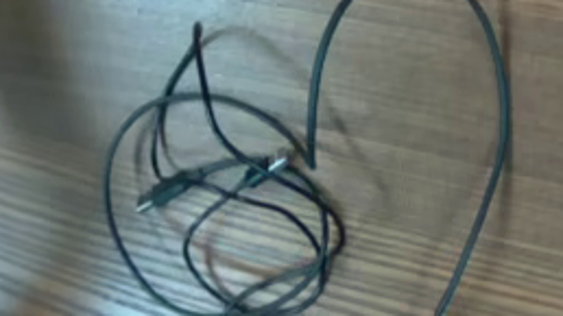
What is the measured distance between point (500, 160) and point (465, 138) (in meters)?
0.02

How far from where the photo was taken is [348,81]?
39.4cm

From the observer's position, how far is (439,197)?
1.265 feet

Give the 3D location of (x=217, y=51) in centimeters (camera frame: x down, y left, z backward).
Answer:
(-6.4, 3.7, -41.9)

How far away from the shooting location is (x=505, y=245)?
0.38m

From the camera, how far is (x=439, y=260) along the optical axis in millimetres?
391

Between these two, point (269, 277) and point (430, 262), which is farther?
point (269, 277)

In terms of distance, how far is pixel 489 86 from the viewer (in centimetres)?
36.7

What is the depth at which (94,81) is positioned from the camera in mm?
451

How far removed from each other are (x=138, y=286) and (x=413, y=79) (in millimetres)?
220

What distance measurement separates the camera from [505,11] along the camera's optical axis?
35.9cm

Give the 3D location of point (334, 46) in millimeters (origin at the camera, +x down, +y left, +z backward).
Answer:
(-63, -31, -394)

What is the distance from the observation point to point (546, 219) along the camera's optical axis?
368 mm

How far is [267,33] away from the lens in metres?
0.41

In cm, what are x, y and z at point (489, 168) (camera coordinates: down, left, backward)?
(0.6, -11.2, -37.4)

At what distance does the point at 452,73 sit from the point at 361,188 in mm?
83

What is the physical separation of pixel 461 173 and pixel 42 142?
270 mm

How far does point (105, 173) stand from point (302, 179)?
132 millimetres
